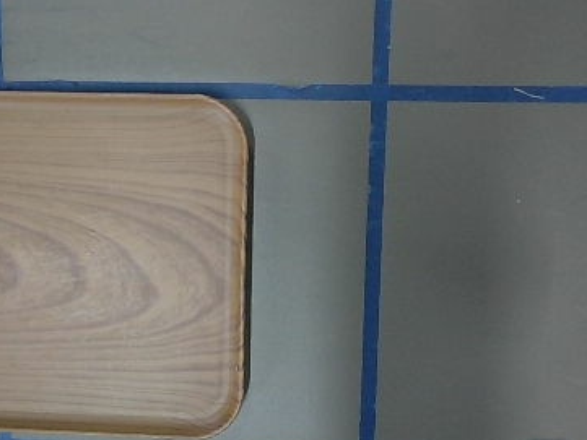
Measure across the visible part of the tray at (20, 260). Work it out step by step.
Real size ≈ 22.5 cm
Edges: (3, 427), (11, 93)
Size in pixels = √((11 − 3)² + (427 − 93)²) = 334 px
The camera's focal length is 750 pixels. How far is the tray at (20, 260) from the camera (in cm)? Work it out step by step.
Distance from the camera = focal length × real size ÷ size in pixels = 750 × 22.5 ÷ 334 = 50.5 cm
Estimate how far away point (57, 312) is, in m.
0.498
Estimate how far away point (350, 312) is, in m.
0.487
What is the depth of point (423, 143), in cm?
47.2
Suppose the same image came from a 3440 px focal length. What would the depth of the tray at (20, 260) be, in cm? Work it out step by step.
Distance from the camera = focal length × real size ÷ size in pixels = 3440 × 22.5 ÷ 334 = 231.7 cm
